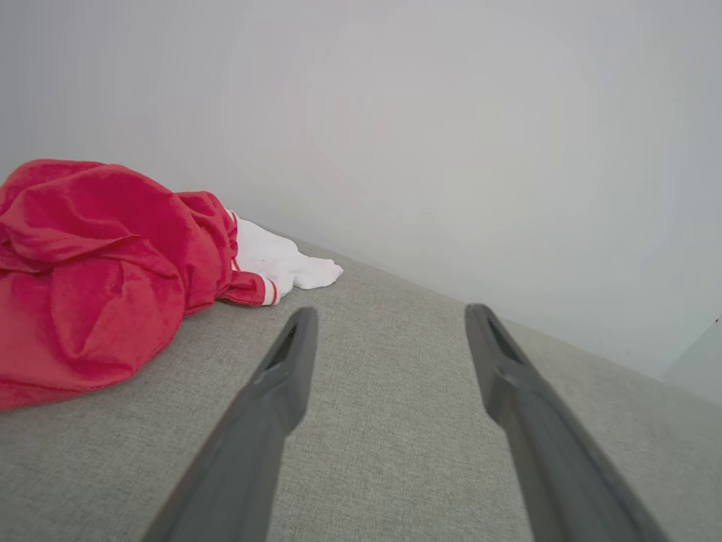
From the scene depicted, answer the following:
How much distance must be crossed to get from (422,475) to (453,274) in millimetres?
444

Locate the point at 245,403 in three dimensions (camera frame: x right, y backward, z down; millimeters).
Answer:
(-22, -75, 26)

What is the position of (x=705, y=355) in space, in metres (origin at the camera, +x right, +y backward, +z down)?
(0.780, -0.752, 0.194)

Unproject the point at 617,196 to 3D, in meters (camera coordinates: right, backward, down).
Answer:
(0.419, -0.559, -0.121)

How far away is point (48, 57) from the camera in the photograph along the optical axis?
21.07 inches

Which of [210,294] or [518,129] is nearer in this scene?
[210,294]

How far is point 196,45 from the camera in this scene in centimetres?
50.8

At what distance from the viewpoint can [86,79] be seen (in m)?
0.544

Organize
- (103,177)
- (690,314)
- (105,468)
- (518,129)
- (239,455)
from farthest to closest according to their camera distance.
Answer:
(690,314)
(518,129)
(103,177)
(105,468)
(239,455)

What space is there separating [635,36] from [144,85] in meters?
0.696

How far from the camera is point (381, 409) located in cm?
27.1

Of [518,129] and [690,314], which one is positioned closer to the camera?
[518,129]

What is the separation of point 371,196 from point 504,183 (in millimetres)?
211

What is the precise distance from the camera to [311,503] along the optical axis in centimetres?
21.1

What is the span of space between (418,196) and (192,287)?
1.304ft

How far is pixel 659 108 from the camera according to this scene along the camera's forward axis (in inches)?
19.40

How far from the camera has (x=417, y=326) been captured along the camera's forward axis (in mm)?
370

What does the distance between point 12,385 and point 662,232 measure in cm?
80.6

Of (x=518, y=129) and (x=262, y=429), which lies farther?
(x=518, y=129)

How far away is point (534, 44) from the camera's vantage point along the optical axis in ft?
1.543

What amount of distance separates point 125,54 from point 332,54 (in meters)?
0.292

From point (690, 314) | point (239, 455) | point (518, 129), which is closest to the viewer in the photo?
point (239, 455)

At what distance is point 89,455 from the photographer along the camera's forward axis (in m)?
0.204
